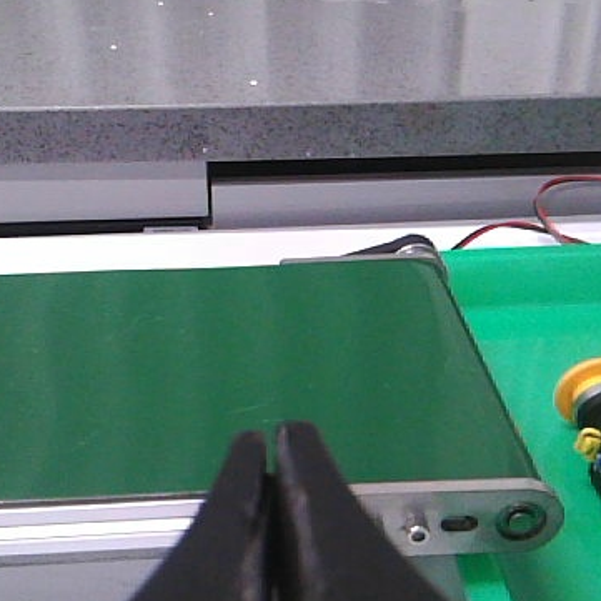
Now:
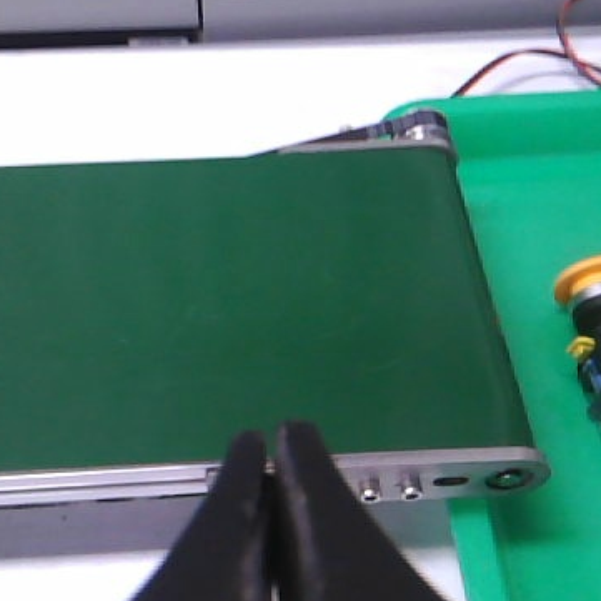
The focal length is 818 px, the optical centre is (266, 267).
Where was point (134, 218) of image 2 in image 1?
[138, 310]
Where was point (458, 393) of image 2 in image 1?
[460, 438]
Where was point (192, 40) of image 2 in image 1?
[201, 228]
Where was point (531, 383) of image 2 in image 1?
hidden
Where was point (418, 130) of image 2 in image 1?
[408, 248]
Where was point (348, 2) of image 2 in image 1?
[343, 191]
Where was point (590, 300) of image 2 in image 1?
[591, 399]
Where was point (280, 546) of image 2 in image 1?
on the gripper
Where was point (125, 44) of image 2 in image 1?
[141, 231]
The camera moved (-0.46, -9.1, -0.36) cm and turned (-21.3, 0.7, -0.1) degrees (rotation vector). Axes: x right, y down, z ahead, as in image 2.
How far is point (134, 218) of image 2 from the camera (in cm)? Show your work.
In image 1: (138, 310)
Lens distortion: small
Without the rotation = (138, 310) rotated by (21.3, -0.7, 0.1) degrees = (121, -4)
Shift in y = -4 − 218 = -222 px
Pixels from centre = -4 − 267 = -271 px
Depth = (focal length × move down − pixels from centre × move ahead) / shift = (818 × (-9.1) − (-271) × (-0.36)) / (-222) = (-7443.8 − 97.56) / (-222) = -7541.36 / (-222) = 34.0 cm
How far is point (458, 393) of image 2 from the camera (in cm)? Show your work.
In image 1: (460, 438)
Lens distortion: small
Without the rotation = (460, 438) rotated by (21.3, -0.7, 0.1) degrees = (448, 131)
Shift in y = 131 − 393 = -262 px
Pixels from centre = 131 − 267 = -136 px
Depth = (focal length × move down − pixels from centre × move ahead) / shift = (818 × (-9.1) − (-136) × (-0.36)) / (-262) = (-7443.8 − 48.96) / (-262) = -7492.76 / (-262) = 28.6 cm
